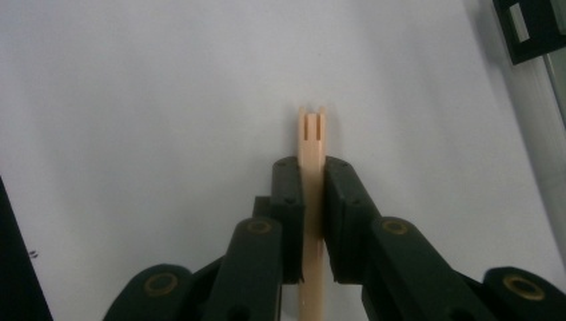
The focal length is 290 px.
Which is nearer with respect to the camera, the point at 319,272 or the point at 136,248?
the point at 319,272

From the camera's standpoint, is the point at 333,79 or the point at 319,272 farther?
the point at 333,79

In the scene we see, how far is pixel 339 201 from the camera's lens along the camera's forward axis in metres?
0.073

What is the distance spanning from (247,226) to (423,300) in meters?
0.039

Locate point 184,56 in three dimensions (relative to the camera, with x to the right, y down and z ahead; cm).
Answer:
(-3.7, -3.9, 11.0)

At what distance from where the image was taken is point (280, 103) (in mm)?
111

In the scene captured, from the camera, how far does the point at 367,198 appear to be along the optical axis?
73 millimetres

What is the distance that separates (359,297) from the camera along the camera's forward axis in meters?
0.106

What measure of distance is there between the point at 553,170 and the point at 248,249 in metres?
0.123

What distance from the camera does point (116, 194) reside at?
0.112m

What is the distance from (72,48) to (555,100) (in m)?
0.185

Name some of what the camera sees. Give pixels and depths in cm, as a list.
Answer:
- small peach-coloured fork (311, 143): 8.7 cm

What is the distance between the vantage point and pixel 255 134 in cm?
11.1

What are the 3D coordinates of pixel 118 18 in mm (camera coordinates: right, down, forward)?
(-63, -54, 110)

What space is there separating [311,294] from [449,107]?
0.085 metres

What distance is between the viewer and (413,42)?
0.109 m

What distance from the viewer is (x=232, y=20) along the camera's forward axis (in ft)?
0.359
